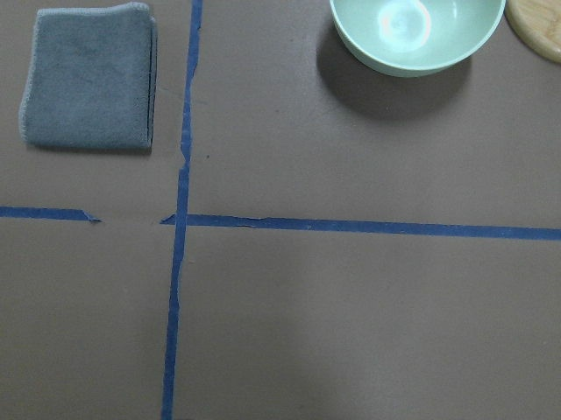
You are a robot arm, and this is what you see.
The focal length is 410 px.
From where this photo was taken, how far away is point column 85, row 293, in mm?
360 mm.
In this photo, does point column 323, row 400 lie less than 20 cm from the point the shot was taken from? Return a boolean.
False
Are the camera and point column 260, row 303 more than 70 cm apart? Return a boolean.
False
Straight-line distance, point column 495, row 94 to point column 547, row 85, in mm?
46 mm.
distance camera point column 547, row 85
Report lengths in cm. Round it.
35 cm.
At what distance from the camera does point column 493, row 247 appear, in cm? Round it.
34 cm.
